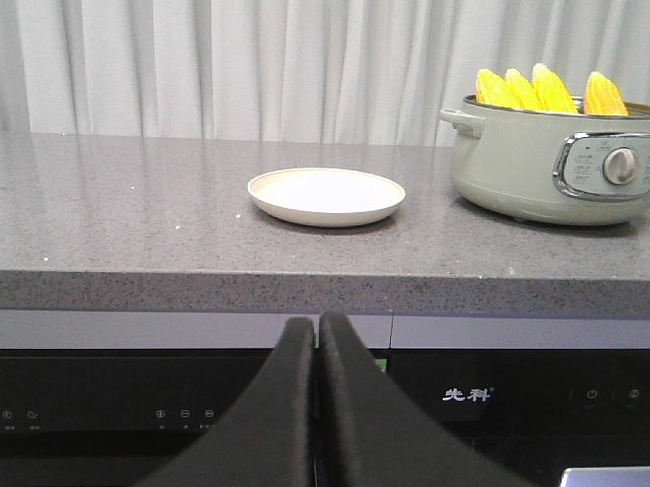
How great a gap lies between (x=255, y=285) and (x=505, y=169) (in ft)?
1.051

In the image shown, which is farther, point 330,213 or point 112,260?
point 330,213

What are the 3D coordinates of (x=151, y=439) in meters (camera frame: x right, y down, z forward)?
(-0.167, 0.226, 0.526)

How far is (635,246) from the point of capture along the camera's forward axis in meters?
0.553

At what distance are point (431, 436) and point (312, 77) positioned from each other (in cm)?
99.9

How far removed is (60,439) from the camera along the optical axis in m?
0.520

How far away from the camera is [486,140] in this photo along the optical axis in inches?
23.46

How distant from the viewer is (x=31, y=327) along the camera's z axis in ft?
1.551

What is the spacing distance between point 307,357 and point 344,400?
0.051ft

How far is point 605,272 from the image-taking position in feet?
1.596

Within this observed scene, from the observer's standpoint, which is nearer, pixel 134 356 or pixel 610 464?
pixel 134 356

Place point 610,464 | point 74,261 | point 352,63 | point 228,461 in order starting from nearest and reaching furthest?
point 228,461 < point 74,261 < point 610,464 < point 352,63

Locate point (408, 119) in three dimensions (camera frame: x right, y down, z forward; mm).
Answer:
(198, -214, 1047)

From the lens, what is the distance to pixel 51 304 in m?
0.463

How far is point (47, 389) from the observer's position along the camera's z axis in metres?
0.497

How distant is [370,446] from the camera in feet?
0.219

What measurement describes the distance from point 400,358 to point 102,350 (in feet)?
0.956

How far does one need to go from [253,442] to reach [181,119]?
1.031 m

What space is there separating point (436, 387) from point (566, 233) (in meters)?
0.232

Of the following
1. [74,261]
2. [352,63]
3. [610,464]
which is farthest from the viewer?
[352,63]

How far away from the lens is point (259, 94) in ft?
3.377

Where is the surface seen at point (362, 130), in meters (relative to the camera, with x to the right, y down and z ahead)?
(0.102, -0.194, 1.060)
